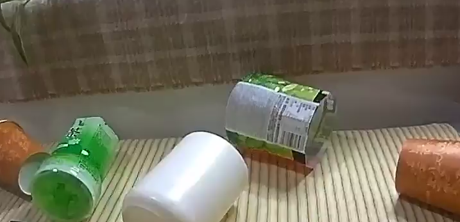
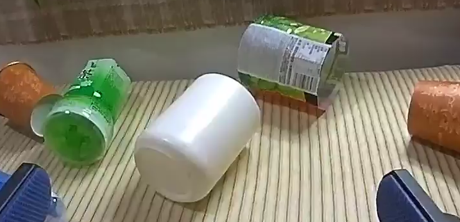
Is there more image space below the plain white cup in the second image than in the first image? yes
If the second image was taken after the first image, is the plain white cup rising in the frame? yes
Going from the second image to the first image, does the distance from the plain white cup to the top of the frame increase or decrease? increase
